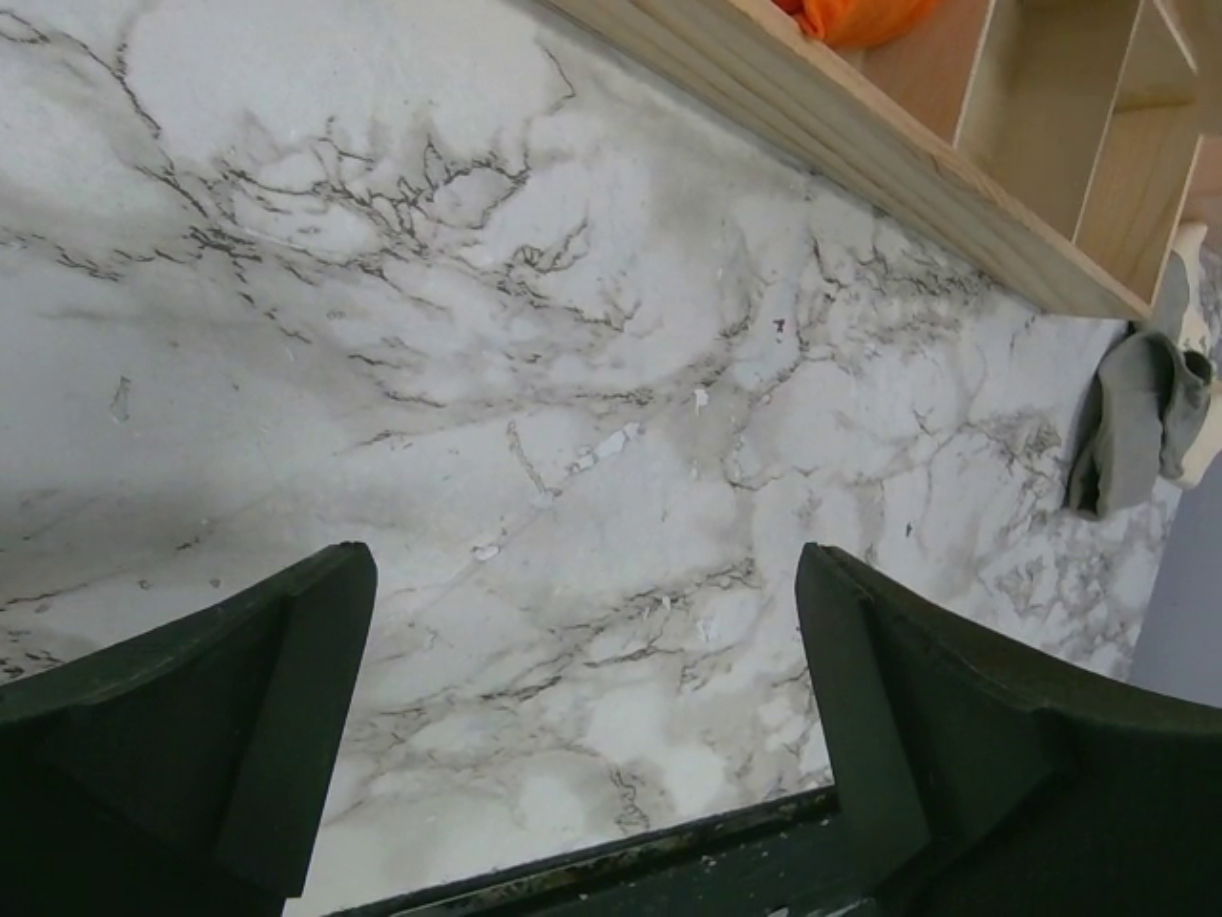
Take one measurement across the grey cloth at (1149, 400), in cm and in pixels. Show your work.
True span ≈ 11.7 cm
Endpoints: (1121, 508), (1167, 335)
Span in the image = √((1167 - 1121)² + (508 - 335)²) = 179 px
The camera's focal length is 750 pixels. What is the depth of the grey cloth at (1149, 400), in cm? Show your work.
Depth = focal length · true span / span in the image = 750 · 11.7 / 179 = 49.0 cm
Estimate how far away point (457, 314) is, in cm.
20.4
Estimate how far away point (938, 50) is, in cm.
25.1
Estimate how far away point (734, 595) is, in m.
0.304
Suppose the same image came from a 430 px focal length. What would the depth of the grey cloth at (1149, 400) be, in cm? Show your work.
Depth = focal length · true span / span in the image = 430 · 11.7 / 179 = 28.1 cm
